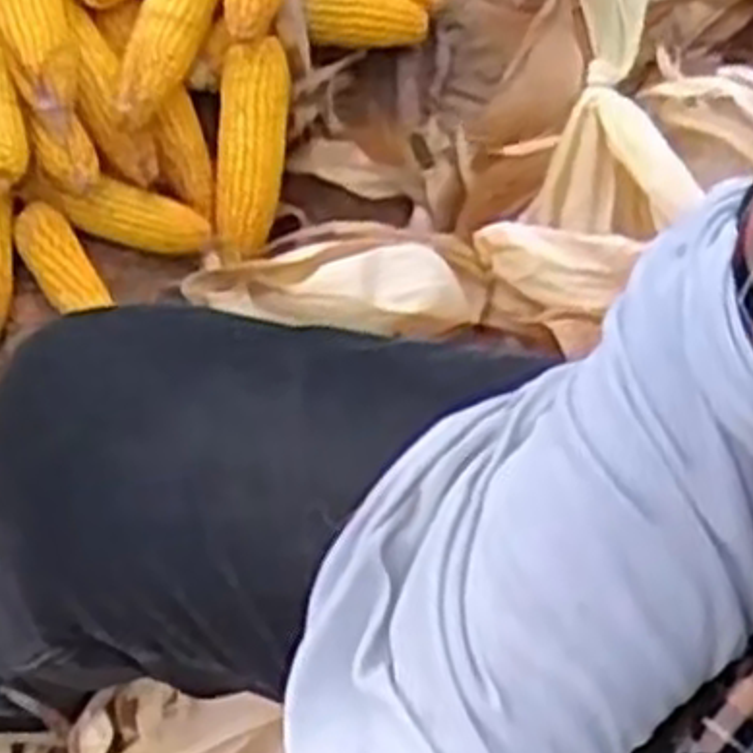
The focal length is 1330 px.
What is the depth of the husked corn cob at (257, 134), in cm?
105.6
